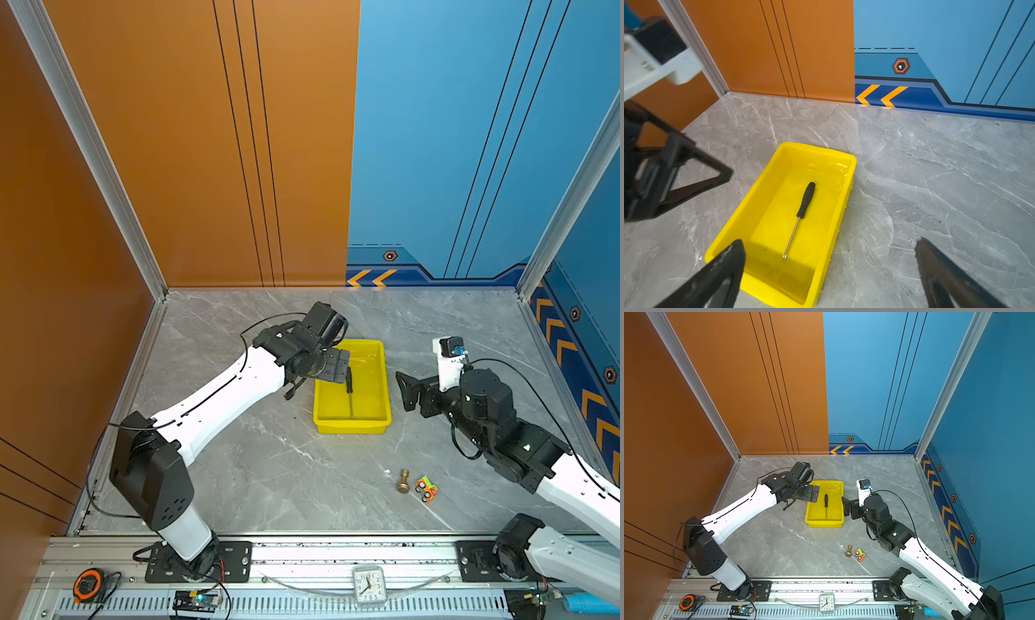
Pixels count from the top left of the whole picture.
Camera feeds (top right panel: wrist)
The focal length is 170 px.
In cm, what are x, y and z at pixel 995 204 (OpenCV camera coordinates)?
(31.5, 8.9, 32.8)

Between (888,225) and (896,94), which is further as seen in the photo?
(896,94)

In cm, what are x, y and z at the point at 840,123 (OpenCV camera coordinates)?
(3.3, -8.8, 53.2)

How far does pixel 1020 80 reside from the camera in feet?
1.357

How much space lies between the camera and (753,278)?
239mm

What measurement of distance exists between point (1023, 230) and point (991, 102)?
32.9cm

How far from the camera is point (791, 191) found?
0.398 meters

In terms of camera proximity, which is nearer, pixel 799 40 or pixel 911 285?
pixel 911 285

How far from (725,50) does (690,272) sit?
2.239ft

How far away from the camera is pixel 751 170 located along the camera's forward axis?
1.510ft

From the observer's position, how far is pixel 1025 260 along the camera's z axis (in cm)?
27.3

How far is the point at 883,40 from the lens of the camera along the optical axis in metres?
0.454

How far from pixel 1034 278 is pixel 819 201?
0.352 m

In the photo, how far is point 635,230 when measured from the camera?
39.4 cm

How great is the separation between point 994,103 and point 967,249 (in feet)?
1.308

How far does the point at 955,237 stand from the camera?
11.97 inches

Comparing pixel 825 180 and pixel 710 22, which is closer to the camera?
pixel 825 180
